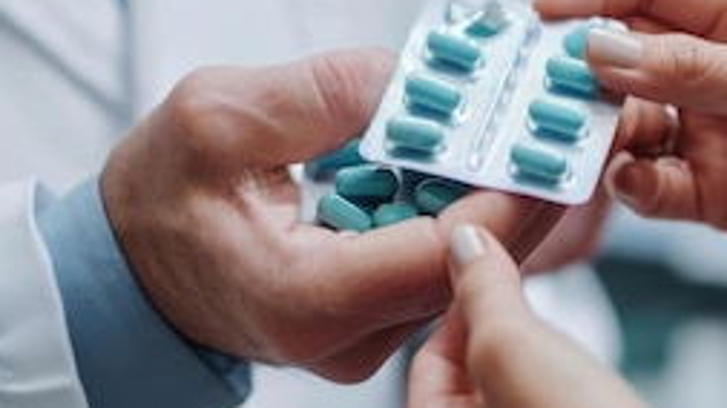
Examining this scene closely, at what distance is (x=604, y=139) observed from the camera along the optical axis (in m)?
0.60

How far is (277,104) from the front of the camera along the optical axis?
0.56 m

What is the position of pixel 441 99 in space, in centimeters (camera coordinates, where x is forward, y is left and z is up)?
(59, -3, 5)

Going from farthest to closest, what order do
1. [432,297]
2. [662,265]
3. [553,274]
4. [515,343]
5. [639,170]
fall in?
[662,265]
[553,274]
[639,170]
[432,297]
[515,343]

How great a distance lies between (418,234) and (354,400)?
1.11 ft

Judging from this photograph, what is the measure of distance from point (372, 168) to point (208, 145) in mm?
85

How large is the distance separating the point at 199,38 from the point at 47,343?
26 cm

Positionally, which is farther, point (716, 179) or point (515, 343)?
point (716, 179)

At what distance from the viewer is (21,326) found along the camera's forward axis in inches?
23.6

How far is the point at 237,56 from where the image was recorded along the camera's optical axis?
2.70 feet

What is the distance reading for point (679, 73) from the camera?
1.94 ft

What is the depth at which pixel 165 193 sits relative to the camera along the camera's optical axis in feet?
1.91

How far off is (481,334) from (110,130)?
35cm

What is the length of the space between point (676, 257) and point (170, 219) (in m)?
0.82

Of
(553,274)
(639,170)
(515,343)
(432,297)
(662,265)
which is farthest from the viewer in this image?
(662,265)

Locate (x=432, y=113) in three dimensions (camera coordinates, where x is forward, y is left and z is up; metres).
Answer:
(0.59, -0.03, 0.04)

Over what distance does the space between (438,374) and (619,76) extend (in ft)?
0.51

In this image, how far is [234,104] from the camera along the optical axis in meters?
0.56

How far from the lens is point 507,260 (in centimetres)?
52

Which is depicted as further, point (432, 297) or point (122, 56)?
point (122, 56)

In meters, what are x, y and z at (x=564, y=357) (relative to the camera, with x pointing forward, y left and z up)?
(0.45, -0.07, -0.05)

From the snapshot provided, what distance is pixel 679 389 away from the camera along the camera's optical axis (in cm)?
145

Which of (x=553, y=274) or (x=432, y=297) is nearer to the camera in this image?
(x=432, y=297)
